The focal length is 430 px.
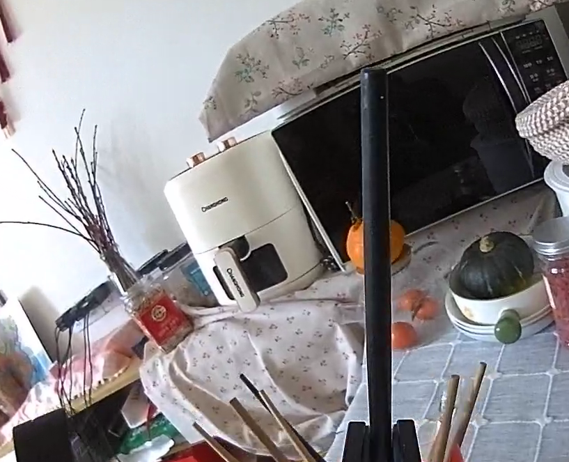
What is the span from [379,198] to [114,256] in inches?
41.22

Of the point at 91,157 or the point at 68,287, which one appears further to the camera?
the point at 68,287

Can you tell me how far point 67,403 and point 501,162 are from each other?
1.121 meters

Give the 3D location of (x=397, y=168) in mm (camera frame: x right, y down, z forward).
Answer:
(163, -97, 623)

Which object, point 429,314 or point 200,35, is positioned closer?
point 429,314

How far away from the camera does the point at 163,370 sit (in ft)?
2.701

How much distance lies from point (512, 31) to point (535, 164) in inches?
8.37

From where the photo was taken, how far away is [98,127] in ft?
3.383

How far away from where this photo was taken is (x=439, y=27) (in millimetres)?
525

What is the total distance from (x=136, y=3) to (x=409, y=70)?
29.25 inches

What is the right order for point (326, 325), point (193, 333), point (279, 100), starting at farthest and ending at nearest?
point (193, 333) → point (326, 325) → point (279, 100)

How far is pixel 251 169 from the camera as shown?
739mm

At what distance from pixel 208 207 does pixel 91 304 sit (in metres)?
0.626

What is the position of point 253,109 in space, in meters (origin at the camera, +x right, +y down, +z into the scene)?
(-0.047, -0.168, 0.580)

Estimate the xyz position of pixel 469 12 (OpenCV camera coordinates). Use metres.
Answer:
(0.228, -0.318, 0.503)

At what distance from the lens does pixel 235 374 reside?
770 mm

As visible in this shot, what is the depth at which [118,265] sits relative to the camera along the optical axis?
1038 mm

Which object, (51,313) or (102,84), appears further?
(51,313)

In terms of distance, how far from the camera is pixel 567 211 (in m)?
0.395

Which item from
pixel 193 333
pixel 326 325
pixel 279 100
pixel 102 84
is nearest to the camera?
pixel 279 100

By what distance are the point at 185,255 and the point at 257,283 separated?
0.697ft

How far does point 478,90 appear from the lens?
56.1 centimetres

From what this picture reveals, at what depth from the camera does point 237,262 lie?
0.709 meters
